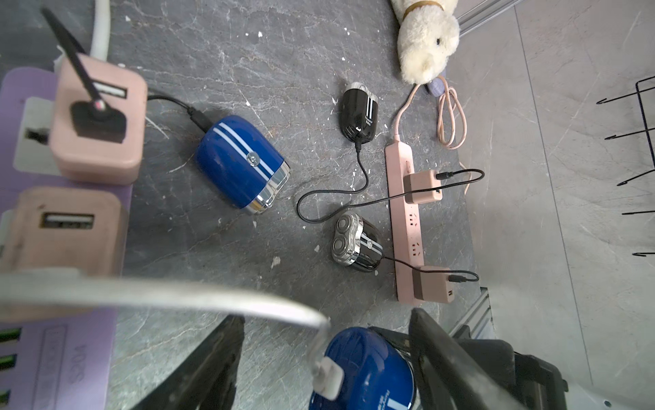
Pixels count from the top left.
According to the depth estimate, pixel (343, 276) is 10.7 inches from the camera.
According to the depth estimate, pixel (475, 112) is 27.1 inches from the camera.
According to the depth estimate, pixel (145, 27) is 6.6 inches from the camera.
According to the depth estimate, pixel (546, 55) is 22.4 inches from the camera.
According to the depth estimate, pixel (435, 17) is 16.2 inches from the camera.
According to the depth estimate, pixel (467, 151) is 27.7 inches from the camera.
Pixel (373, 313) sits 11.8 inches from the camera.
